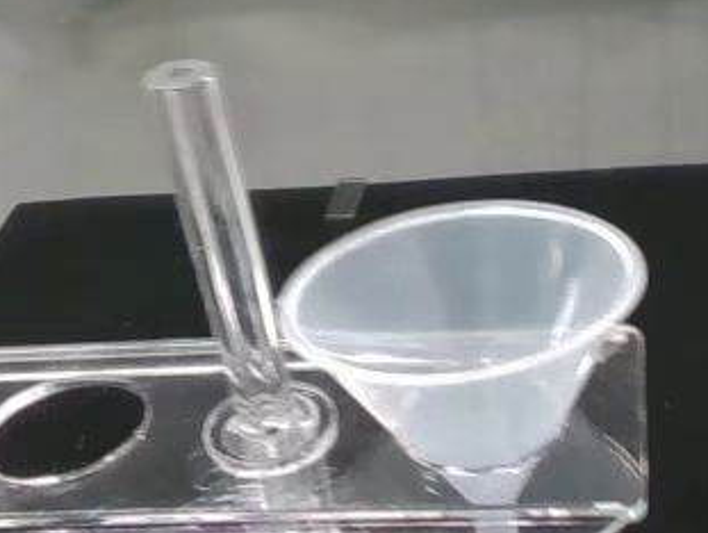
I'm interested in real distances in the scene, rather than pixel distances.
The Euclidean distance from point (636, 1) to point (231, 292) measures 0.87 m.
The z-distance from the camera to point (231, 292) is 0.35 m.
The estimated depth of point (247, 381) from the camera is 0.36 m.
